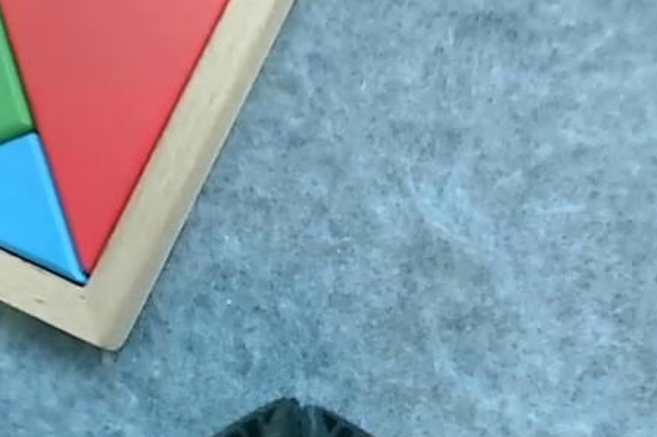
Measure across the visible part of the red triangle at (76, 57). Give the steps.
Physical size ≈ 4.1 cm
Opposite edges: (6, 22), (173, 106)
Apparent size = √((173 − 6)² + (106 − 22)²) = 187 px
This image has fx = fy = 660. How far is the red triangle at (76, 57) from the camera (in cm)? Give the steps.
Depth = focal length × physical size / apparent size = 660 × 4.1 / 187 = 14.5 cm
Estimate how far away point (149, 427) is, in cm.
13.8
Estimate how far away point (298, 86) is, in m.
0.147
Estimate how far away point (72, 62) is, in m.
0.140
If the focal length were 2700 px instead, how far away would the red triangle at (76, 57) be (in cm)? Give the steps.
Depth = focal length × physical size / apparent size = 2700 × 4.1 / 187 = 59.2 cm
